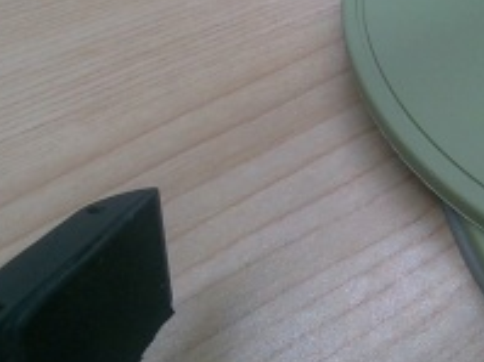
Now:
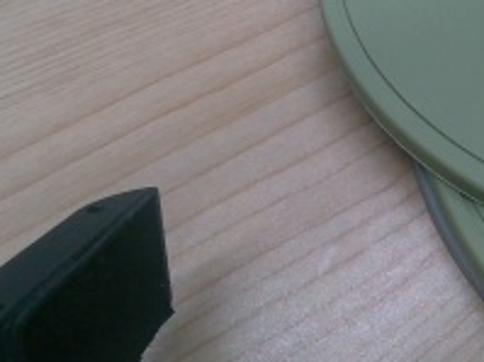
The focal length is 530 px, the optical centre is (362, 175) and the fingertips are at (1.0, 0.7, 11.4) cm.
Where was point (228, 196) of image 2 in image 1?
[259, 227]
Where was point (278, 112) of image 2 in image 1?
[306, 144]
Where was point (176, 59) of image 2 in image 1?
[205, 90]
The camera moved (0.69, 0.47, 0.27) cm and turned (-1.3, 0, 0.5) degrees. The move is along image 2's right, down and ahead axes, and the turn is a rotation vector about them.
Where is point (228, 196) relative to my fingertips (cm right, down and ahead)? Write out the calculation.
Match in image 1: (259, 227)
Lens distortion: small
With the camera's turn undone = (259, 227) rotated by (1.3, 0, -0.5) degrees = (260, 216)
Parallax in x = 260 - 228 = 32 px
Pixels from centre = 260 - 362 = -102 px
Depth = (focal length · move right - pixels from centre · move ahead) / parallax = (530 · 0.69 - (-102) · 0.27) / 32 = (365.7 - (-27.54)) / 32 = 393.24 / 32 = 12.3 cm
Right of the camera = (x - centre x) · depth / focal length = (228 - 362) · 12.3 / 530 = -3.1 cm
Down from the camera = (y - centre y) · depth / focal length = (196 - 175) · 12.3 / 530 = 0.5 cm
Offset = (right, down, depth) - fingertips = (-3.1, 0.5, 12.3) - (1.0, 0.7, 11.4) = (-4.1, -0.2, 0.9) cm
Between the fingers? maybe
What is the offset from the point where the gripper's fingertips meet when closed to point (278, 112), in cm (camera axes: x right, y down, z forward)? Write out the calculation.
Match in image 1: (306, 144)
Lens distortion: small
With the camera's turn undone = (306, 144) rotated by (1.3, 0, -0.5) degrees = (306, 132)
Parallax in x = 306 - 278 = 28 px
Pixels from centre = 306 - 362 = -56 px
Depth = (focal length · move right - pixels from centre · move ahead) / parallax = (530 · 0.69 - (-56) · 0.27) / 28 = (365.7 - (-15.12)) / 28 = 380.82 / 28 = 13.6 cm
Right of the camera = (x - centre x) · depth / focal length = (278 - 362) · 13.6 / 530 = -2.2 cm
Down from the camera = (y - centre y) · depth / focal length = (112 - 175) · 13.6 / 530 = -1.6 cm
Offset = (right, down, depth) - fingertips = (-2.2, -1.6, 13.6) - (1.0, 0.7, 11.4) = (-3.2, -2.3, 2.2) cm
Between the fingers? no
